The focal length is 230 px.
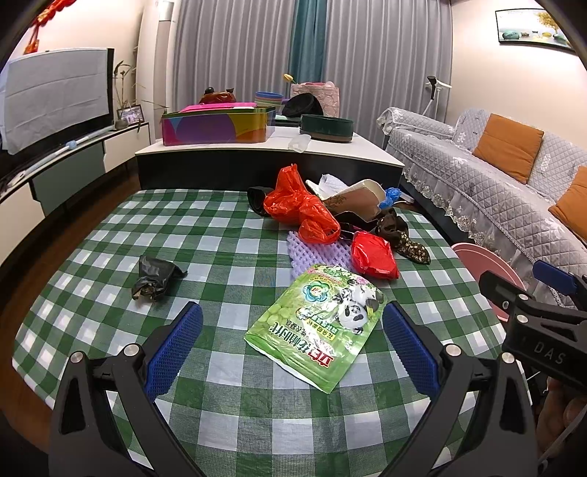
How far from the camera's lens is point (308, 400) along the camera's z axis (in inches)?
6.10

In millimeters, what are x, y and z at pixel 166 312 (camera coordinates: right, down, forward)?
(-140, 80, 211)

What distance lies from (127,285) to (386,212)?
40.0 cm

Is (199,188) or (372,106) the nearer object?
(199,188)

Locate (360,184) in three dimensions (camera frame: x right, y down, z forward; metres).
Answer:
(0.091, -0.075, 0.295)

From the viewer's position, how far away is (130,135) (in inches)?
48.21

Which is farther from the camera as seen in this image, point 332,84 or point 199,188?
point 332,84

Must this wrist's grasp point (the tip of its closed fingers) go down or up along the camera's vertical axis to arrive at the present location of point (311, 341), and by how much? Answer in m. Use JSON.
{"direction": "down", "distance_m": 0.058}

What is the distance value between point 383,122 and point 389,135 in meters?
0.13

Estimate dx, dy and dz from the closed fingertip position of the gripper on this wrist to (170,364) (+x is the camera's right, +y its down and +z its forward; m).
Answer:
(-0.048, 0.013, -0.063)

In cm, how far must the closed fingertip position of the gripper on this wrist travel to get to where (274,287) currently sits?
13.3

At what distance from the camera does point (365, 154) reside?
446 mm

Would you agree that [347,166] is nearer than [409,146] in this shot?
Yes

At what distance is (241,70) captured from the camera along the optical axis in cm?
169.9

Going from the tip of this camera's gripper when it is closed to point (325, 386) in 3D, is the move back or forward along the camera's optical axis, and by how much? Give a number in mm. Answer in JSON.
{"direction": "forward", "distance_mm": 34}

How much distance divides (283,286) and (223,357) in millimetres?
111

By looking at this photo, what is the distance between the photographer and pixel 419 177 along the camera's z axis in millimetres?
1153

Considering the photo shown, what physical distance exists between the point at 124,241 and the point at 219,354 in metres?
0.26

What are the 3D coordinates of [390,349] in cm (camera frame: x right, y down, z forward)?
(9.9, 11.3, 19.8)

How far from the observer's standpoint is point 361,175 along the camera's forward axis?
1.412 ft

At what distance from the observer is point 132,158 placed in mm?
1328

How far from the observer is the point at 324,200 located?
333mm

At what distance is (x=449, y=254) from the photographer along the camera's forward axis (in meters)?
0.34

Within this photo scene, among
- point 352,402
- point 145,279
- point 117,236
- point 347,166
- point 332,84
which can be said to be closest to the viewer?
point 352,402

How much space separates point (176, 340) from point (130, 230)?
35.1 centimetres

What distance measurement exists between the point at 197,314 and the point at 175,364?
1.23 inches

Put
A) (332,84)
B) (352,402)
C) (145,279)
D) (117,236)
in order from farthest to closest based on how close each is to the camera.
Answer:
(332,84) → (117,236) → (145,279) → (352,402)
